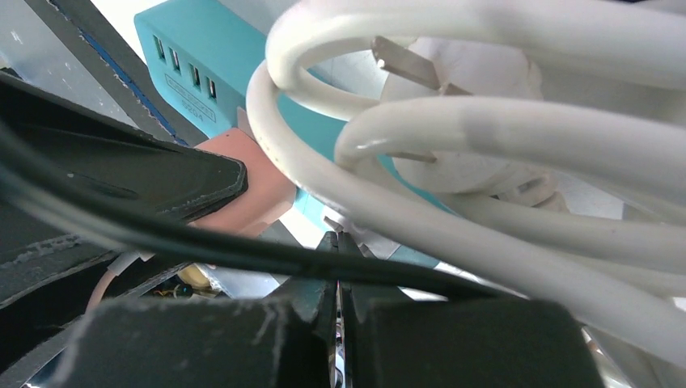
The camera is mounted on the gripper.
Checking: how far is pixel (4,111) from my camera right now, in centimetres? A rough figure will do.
10

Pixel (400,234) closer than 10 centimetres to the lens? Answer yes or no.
Yes.

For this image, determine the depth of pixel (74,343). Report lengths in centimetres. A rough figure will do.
3

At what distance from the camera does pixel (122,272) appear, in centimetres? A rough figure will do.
13

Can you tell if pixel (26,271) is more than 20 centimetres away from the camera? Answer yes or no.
No.

